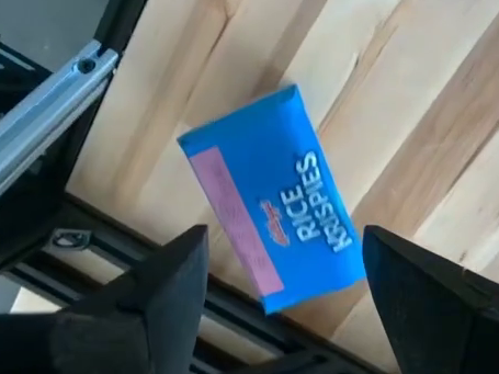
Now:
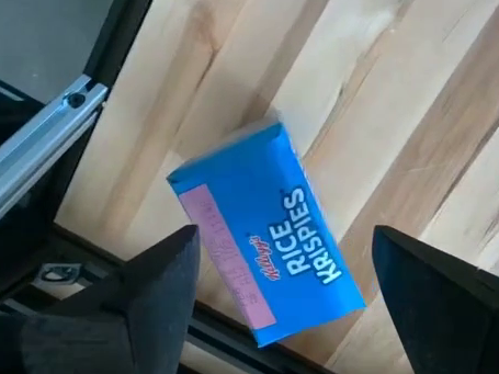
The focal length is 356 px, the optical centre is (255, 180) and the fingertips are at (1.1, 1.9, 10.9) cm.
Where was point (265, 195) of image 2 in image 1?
[277, 159]
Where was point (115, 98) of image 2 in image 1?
[126, 64]
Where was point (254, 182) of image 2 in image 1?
[267, 145]
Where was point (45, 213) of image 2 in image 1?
[57, 179]
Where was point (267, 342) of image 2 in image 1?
[272, 312]
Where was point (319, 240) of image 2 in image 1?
[331, 207]
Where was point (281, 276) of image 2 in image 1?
[290, 242]
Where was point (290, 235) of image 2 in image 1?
[301, 200]
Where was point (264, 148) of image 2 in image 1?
[278, 111]
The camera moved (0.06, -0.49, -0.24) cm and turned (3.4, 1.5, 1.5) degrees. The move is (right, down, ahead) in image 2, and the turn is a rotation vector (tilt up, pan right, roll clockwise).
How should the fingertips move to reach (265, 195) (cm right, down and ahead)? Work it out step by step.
In image 1: (277, 159)
Lens distortion: small
Without the rotation = (277, 159) rotated by (-3.4, -1.5, -1.5) degrees = (267, 180)
Shift in y = 180 - 195 = -15 px
Pixels from centre = 180 - 180 = 0 px
Depth = (focal length * move down - pixels from centre * move ahead) / shift = (356 * (-0.49) - 0 * (-0.24)) / (-15) = (-174.44 - 0) / (-15) = -174.44 / (-15) = 11.6 cm
Right of the camera = (x - centre x) * depth / focal length = (265 - 255) * 11.6 / 356 = 0.3 cm
Down from the camera = (y - centre y) * depth / focal length = (195 - 180) * 11.6 / 356 = 0.5 cm
From the fingertips = (right, down, depth) - fingertips = (0.3, 0.5, 11.6) - (1.1, 1.9, 10.9) = (-0.8, -1.4, 0.7) cm
Would closing now pinch that exact spot? maybe
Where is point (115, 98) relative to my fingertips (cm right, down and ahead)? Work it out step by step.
In image 1: (126, 64)
Lens distortion: small
Without the rotation = (126, 64) rotated by (-3.4, -1.5, -1.5) degrees = (115, 89)
Shift in y = 89 - 98 = -9 px, too small to triangulate
Depth by eye: about 23.5 cm
Right of the camera = (x - centre x) * depth / focal length = (115 - 255) * 23.5 / 356 = -9.2 cm
Down from the camera = (y - centre y) * depth / focal length = (98 - 180) * 23.5 / 356 = -5.4 cm
From the fingertips = (right, down, depth) - fingertips = (-9.2, -5.4, 23.5) - (1.1, 1.9, 10.9) = (-10.3, -7.3, 12.6) cm
Would closing now pinch that exact spot? no
